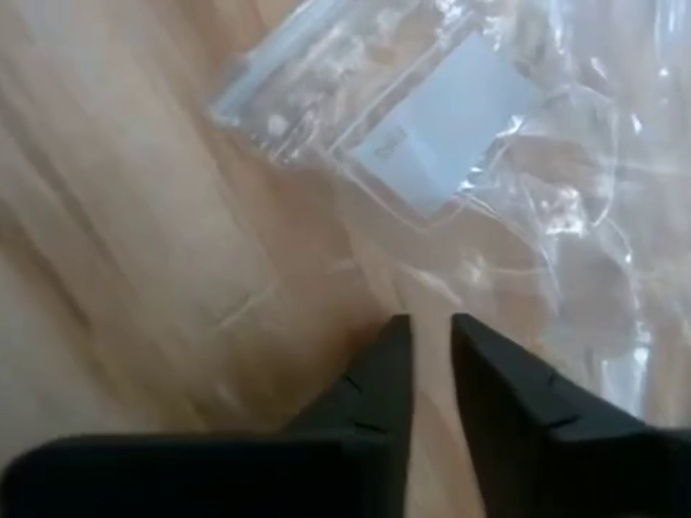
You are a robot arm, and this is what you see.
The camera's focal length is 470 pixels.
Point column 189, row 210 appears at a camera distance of 87 mm.
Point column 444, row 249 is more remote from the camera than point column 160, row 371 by 34 mm.
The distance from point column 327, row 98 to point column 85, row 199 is 50 mm.
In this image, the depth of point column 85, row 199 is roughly 78 mm.
